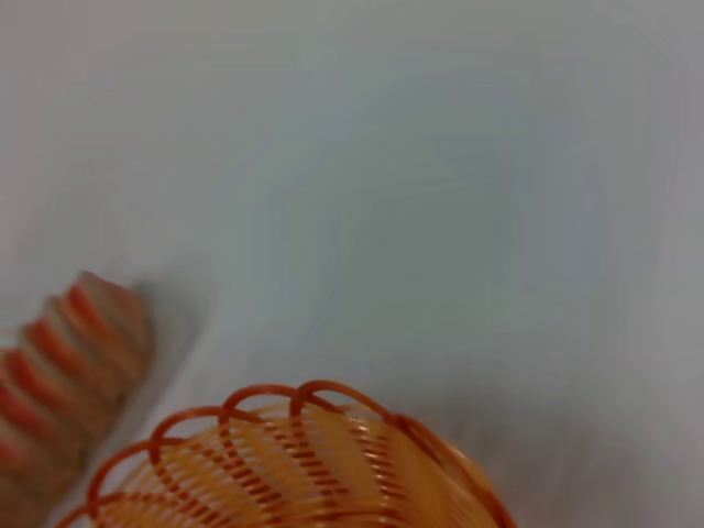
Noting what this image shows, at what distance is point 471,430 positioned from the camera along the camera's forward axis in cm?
25.1

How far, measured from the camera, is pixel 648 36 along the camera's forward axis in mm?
289

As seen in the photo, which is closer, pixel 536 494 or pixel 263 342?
pixel 536 494

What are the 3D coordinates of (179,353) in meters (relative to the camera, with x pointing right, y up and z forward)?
(-0.089, -0.044, 0.330)

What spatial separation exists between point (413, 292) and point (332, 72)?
147 mm

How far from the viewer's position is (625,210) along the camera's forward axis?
10.25 inches

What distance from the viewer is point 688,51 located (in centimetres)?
27.8

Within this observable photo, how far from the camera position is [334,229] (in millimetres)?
320

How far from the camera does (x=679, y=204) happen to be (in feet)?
0.828

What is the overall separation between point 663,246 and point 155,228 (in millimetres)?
262

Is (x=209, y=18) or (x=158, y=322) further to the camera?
(x=209, y=18)

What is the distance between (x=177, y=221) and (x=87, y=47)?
0.205 m

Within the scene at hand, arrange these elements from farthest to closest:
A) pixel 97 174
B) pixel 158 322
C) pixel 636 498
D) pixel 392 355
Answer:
pixel 97 174 > pixel 158 322 > pixel 392 355 > pixel 636 498

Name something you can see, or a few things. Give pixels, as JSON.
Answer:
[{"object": "bread", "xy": [70, 370]}]

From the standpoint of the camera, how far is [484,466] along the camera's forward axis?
243mm

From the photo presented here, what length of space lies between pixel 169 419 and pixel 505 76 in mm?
223

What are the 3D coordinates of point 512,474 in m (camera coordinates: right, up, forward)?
(0.054, -0.074, 0.238)

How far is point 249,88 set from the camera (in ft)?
1.286
